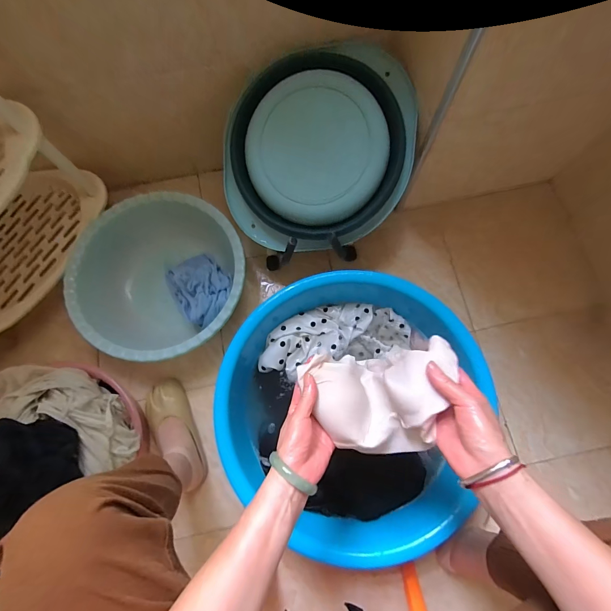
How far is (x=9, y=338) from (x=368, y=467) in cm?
88.9

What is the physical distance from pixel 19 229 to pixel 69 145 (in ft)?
0.76

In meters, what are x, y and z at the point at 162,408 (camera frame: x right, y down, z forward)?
(-0.309, 0.222, 0.698)

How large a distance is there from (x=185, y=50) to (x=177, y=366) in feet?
2.16

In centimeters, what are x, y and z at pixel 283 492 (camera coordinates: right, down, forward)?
(-2.5, 20.6, 35.6)

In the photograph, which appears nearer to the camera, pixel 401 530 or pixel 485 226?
pixel 401 530

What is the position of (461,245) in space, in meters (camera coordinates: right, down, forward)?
(0.379, -0.145, 0.786)

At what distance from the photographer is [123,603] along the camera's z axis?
10.69 inches

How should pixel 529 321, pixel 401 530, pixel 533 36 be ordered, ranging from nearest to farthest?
pixel 533 36, pixel 401 530, pixel 529 321

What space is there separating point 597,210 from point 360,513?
0.82m

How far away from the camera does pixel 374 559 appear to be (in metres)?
0.50

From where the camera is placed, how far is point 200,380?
2.499 feet

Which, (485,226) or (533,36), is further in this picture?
(485,226)

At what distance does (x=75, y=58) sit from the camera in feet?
1.90

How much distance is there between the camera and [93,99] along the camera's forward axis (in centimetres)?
67.1

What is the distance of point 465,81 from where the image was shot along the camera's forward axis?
0.50 m

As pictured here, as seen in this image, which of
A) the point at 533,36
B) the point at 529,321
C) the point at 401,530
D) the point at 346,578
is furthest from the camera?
the point at 529,321

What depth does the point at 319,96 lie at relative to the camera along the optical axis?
0.59 meters

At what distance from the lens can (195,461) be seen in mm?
655

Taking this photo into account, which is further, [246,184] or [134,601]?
[246,184]

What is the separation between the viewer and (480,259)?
775 mm

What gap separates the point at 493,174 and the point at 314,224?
45.1 cm

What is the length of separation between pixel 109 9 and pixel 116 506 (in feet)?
2.33
